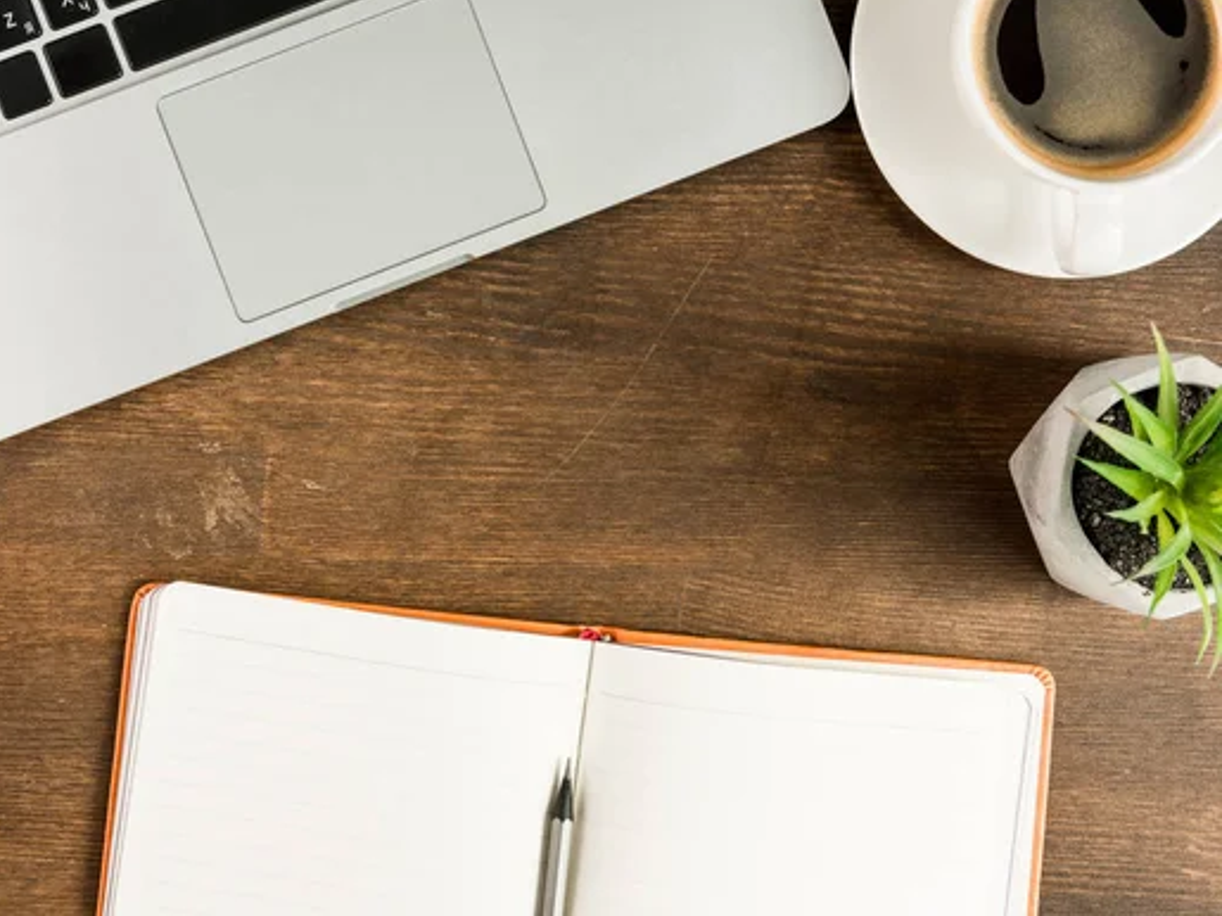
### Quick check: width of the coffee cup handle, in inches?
1.0

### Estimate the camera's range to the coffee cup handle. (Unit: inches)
22.5

